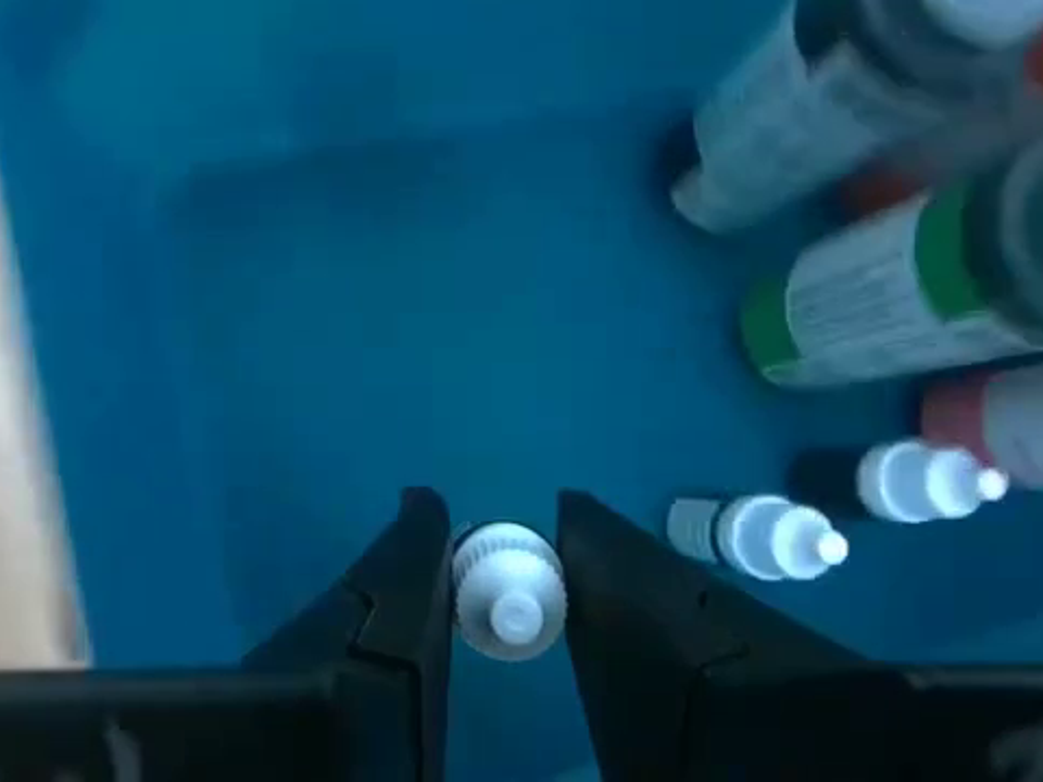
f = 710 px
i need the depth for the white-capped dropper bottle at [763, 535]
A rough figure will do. 14 cm
